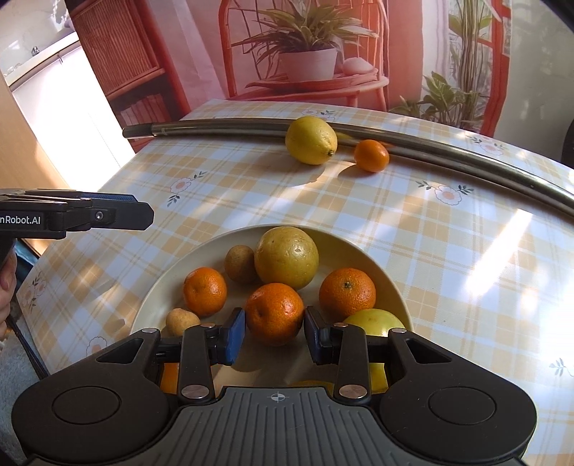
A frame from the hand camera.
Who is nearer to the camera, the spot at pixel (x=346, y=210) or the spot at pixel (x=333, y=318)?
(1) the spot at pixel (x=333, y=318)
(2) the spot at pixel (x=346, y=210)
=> (1)
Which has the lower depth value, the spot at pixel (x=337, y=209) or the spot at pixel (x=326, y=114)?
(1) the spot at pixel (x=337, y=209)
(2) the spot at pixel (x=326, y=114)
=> (1)
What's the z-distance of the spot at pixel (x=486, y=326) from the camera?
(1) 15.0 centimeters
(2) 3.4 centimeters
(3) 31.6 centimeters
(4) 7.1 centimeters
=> (1)
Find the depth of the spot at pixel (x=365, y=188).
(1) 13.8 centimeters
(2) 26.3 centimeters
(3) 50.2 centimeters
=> (2)
